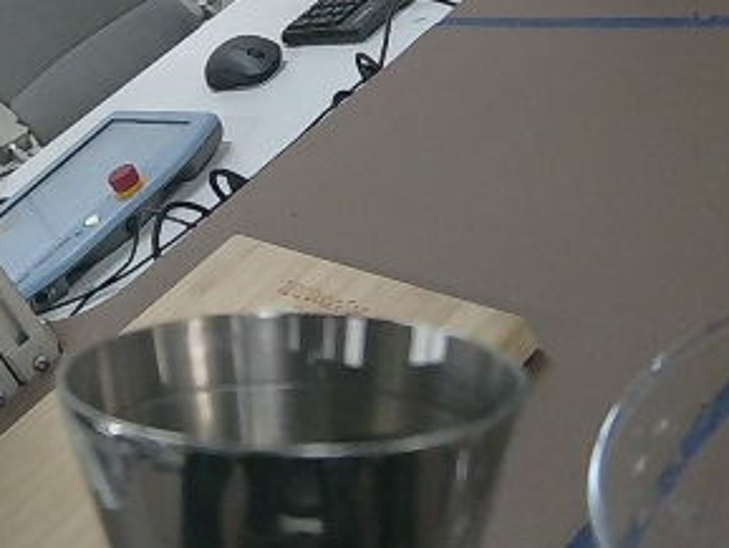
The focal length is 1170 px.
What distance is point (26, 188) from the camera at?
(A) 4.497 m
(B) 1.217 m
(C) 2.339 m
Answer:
B
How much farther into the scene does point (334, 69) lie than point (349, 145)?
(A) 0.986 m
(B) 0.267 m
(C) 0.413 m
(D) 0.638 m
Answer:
C
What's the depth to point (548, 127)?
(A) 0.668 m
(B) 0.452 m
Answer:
A
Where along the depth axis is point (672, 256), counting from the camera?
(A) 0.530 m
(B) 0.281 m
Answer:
A
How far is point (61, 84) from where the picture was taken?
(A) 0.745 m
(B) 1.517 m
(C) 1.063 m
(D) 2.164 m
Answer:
D
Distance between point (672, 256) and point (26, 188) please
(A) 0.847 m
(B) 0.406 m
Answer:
A
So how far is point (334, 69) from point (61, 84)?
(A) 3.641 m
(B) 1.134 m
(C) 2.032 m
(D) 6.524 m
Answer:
B
